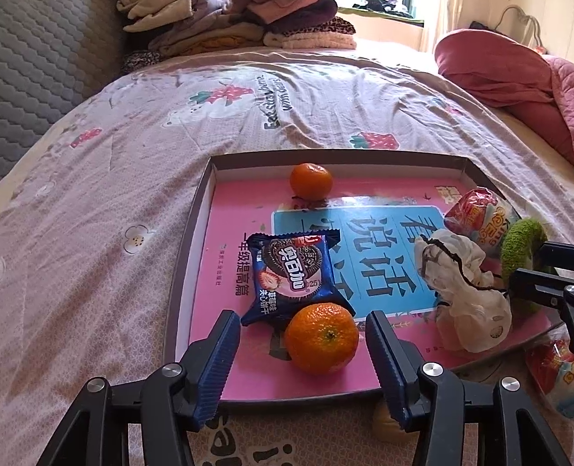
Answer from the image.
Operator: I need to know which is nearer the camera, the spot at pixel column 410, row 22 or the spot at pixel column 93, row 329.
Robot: spot at pixel column 93, row 329
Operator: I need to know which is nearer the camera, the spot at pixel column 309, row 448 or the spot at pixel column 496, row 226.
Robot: spot at pixel column 309, row 448
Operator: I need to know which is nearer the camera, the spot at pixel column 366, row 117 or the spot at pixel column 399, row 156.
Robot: spot at pixel column 399, row 156
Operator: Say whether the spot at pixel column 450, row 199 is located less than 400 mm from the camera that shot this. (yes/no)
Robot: yes
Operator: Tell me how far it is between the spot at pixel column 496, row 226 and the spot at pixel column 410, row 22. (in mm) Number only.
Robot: 2947
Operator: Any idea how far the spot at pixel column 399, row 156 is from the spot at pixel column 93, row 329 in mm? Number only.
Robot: 331
